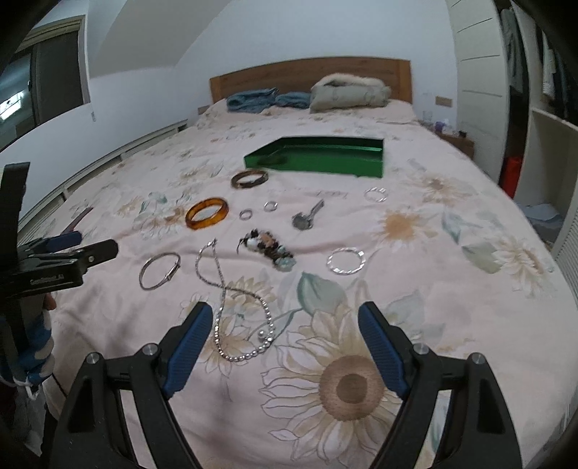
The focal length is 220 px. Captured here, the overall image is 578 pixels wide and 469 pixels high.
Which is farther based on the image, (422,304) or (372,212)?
(372,212)

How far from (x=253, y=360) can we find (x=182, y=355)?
100 mm

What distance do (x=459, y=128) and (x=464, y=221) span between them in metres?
1.914

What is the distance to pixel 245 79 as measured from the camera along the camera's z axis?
5.357 ft

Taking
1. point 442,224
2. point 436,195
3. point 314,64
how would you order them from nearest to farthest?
point 442,224 < point 436,195 < point 314,64

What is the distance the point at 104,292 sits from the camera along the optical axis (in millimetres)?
229

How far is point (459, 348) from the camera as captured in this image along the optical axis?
12.6 cm

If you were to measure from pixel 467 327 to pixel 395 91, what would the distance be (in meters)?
1.912

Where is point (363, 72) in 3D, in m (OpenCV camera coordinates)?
(0.628, -1.383, 1.323)

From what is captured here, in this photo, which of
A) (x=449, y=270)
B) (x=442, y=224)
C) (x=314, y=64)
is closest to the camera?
(x=449, y=270)

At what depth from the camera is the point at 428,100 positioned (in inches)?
51.25

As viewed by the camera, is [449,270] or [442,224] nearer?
[449,270]

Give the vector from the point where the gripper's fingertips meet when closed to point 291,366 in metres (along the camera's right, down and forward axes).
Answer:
(0.003, 0.056, 0.020)

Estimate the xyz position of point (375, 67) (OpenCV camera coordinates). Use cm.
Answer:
(72.3, -141.5, 125.9)

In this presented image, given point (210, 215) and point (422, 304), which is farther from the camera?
point (210, 215)

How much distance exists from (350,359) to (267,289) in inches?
4.02

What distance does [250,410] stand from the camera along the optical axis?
126mm

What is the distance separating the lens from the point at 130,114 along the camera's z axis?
138.5 cm

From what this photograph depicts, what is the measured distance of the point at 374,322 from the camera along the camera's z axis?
0.091m

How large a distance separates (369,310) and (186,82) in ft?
8.841

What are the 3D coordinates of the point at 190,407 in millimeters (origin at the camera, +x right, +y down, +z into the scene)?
(-75, 130, 127)

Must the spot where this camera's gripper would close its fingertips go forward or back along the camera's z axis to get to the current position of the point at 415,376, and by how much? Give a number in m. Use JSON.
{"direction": "back", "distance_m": 0.072}

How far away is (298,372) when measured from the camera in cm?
14.5

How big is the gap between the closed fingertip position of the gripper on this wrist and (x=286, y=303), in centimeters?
6.9

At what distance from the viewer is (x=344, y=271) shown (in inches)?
8.44

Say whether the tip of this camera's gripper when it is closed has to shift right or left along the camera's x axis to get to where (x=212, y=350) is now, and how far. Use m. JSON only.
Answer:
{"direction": "left", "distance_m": 0.064}

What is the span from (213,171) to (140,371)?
1.712 feet
